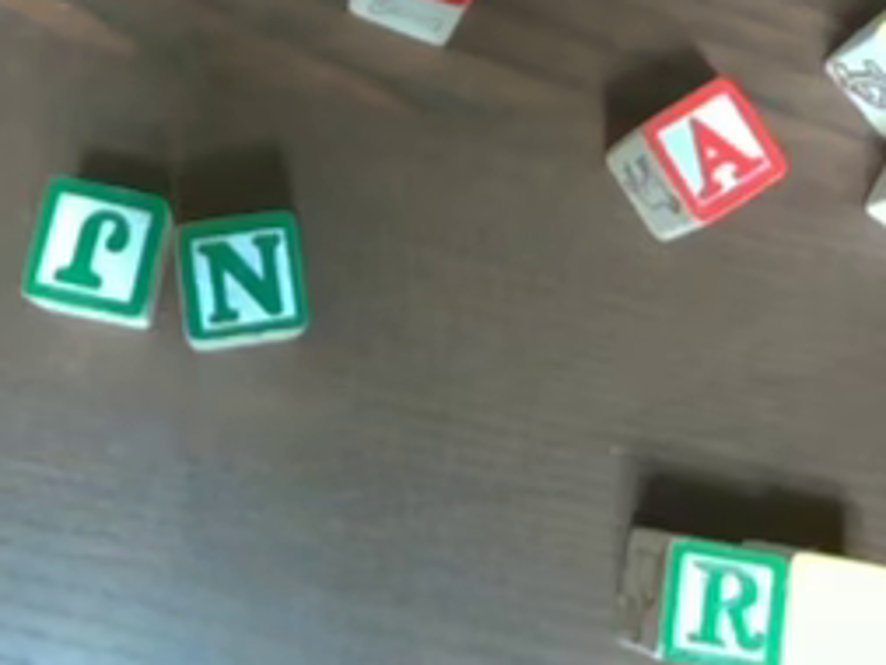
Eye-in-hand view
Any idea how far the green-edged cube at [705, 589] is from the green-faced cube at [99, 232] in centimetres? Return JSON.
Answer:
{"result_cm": 16.8}
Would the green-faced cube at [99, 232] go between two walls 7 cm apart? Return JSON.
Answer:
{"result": true}
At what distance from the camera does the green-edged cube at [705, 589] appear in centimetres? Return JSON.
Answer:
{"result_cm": 27.0}
